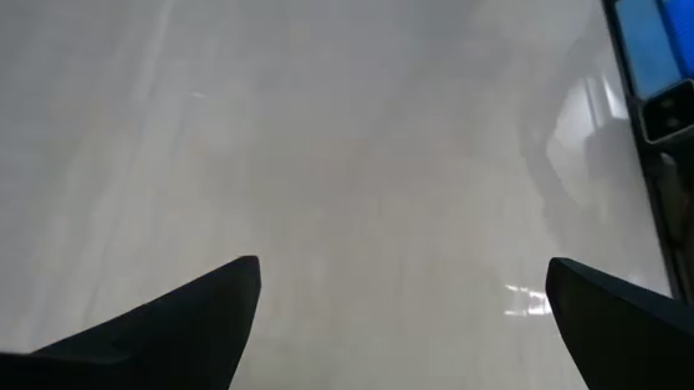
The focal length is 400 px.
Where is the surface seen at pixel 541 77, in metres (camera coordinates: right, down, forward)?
(0.164, -0.099, 0.339)

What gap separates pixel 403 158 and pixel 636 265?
199 mm

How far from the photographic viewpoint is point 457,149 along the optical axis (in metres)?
0.281

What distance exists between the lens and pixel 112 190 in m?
0.202

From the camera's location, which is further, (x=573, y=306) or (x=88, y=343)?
(x=573, y=306)

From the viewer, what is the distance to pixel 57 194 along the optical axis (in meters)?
0.194

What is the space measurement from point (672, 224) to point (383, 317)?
0.889 feet

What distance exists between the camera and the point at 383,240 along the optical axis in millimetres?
238

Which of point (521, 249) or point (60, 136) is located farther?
point (521, 249)

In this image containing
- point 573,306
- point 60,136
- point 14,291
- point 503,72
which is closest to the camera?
point 573,306

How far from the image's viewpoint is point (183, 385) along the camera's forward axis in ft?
0.231

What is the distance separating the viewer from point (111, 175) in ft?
0.670

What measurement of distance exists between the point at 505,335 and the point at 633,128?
0.240m

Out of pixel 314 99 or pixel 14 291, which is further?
pixel 314 99

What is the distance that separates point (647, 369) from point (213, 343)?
8.2 centimetres

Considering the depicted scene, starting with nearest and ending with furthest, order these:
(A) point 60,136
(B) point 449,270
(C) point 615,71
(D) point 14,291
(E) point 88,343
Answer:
1. (E) point 88,343
2. (D) point 14,291
3. (A) point 60,136
4. (B) point 449,270
5. (C) point 615,71

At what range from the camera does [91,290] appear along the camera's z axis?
0.183 m

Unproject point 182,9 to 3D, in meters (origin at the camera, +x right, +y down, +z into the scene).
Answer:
(-0.102, -0.115, 0.253)

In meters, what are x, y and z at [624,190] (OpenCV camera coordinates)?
(0.226, -0.003, 0.321)

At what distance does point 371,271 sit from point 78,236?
147 mm

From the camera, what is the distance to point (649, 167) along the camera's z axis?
1.103 ft

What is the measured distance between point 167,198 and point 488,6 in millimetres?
307

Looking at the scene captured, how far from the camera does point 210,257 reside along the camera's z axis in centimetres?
20.5
